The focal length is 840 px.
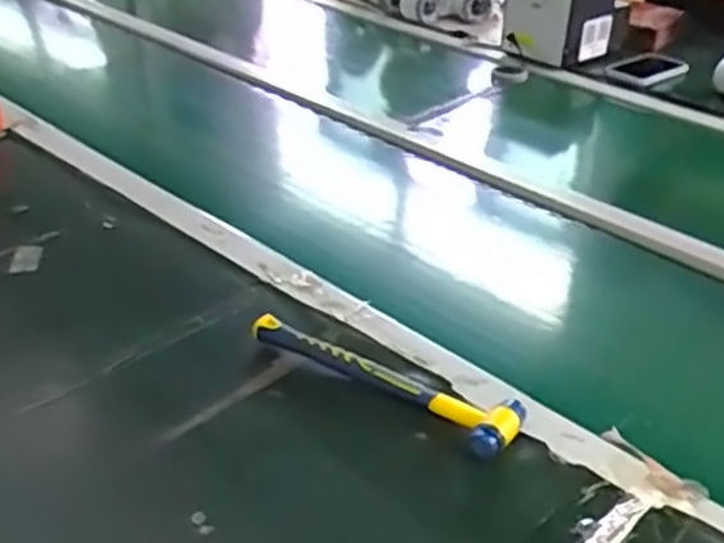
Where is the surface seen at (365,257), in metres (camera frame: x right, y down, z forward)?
(0.017, -0.029, 2.168)

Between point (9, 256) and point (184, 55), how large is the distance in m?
0.78

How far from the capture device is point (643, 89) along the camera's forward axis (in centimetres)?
129.7

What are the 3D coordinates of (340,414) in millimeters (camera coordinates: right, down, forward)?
(-15, 114, 654)

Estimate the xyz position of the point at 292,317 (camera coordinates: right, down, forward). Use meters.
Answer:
(-0.060, 0.043, 0.754)

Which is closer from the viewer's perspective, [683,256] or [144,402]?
[144,402]

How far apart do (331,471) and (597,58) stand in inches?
39.87

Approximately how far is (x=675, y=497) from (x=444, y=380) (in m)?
0.20

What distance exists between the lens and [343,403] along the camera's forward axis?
662 millimetres

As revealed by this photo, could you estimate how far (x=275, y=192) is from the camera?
1.93 metres

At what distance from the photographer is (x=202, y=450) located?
0.62m

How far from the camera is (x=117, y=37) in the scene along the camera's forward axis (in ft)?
5.09

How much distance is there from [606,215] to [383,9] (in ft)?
2.63

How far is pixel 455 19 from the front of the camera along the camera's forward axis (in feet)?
5.06

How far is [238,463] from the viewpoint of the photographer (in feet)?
2.01

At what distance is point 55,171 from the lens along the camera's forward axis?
41.47 inches

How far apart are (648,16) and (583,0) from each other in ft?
0.75

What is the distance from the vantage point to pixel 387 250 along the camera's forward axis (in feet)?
7.09

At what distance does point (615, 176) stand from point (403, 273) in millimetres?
618
